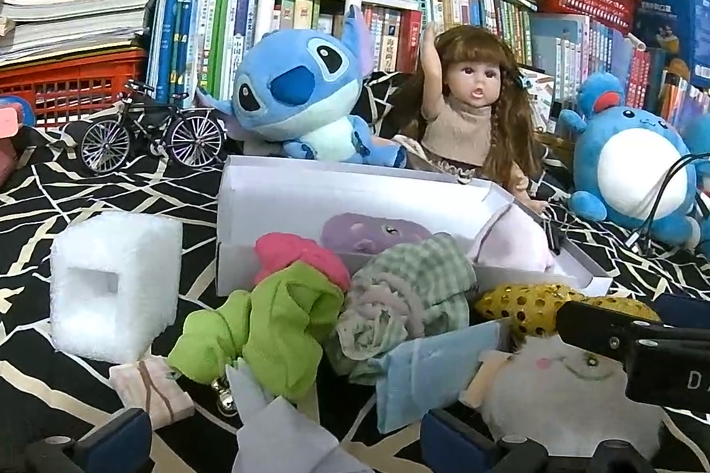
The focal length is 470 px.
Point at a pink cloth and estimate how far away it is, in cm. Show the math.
Position in the image: (298, 258)
Edges: (257, 258), (345, 265)
Apparent size = √((345 − 257)² + (265 − 258)²) = 88 px
True size ≈ 3.9 cm
Depth = focal length × true size ÷ apparent size = 470 × 3.9 ÷ 88 = 20.8 cm
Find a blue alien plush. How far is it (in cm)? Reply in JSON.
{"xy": [298, 90], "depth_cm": 44.7}
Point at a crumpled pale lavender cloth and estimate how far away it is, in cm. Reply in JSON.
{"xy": [292, 450], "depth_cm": 16.1}
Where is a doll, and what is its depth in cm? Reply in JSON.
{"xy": [467, 102], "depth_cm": 50.6}
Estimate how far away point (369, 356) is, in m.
0.209
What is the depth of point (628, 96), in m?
0.636
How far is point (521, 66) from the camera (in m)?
0.583
